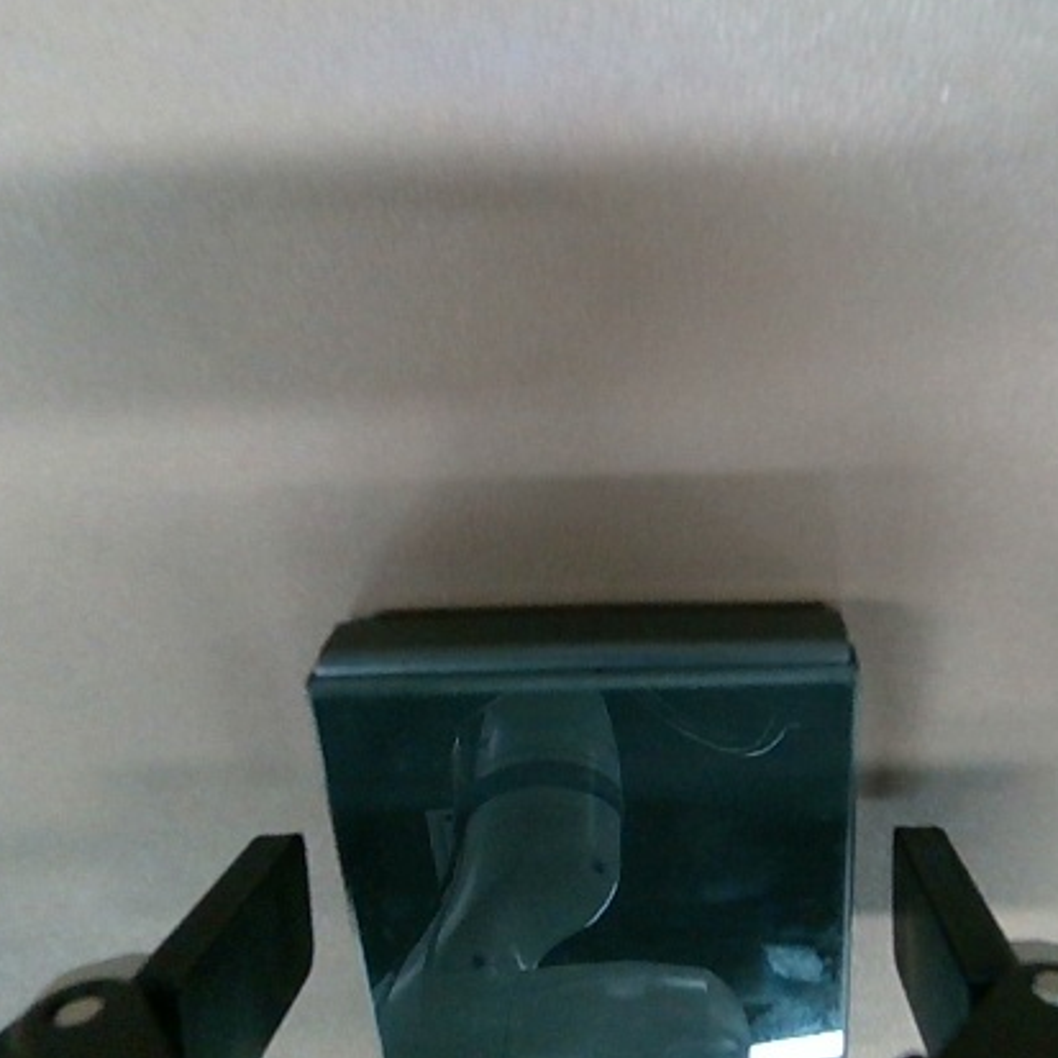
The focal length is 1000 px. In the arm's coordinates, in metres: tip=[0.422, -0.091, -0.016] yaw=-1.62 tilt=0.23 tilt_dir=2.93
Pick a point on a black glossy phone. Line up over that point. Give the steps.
Black glossy phone: pixel (585, 869)
Spot straight below the gripper: (601, 849)
Error right in the image ≈ 0.001 m
Error up in the image ≈ 0.020 m (measured parallel to the ground, though from here the point appears below the landing spot)
Image right, in the arm's axes = (cos(yaw), sin(yaw)) = (cos(-1.62), sin(-1.62)) = (-0.049, -0.999)
Image up, in the arm's axes = (-sin(yaw), cos(yaw)) = (0.999, -0.049)
Move = error right × image right + error up × image up = 0.001 × (-0.049, -0.999) + 0.020 × (0.999, -0.049) = (0.020, -0.002) m
Goal = tip + move = (0.422, -0.091) + (0.020, -0.002) = (0.442, -0.093) m
Distance to move = √(0.020² + (-0.002)²) = 0.02010 m
Lined up before the move (within 0.02 m)? 0.02010 ≥ 0.02, so no
